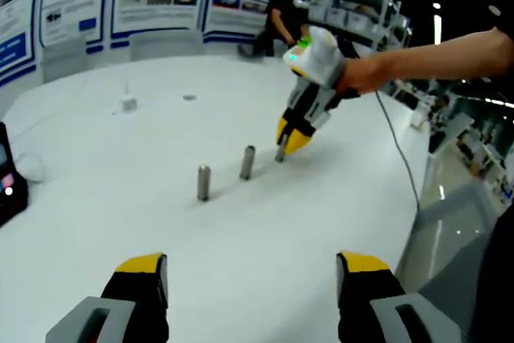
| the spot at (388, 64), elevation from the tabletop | 224 millimeters |
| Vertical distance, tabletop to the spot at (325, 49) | 208 millimeters |
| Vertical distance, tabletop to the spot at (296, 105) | 103 millimeters |
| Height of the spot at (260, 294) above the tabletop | 0 millimeters |
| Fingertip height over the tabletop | 101 millimeters |
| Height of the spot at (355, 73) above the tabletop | 186 millimeters |
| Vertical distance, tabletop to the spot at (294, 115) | 87 millimeters |
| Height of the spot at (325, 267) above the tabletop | 0 millimeters |
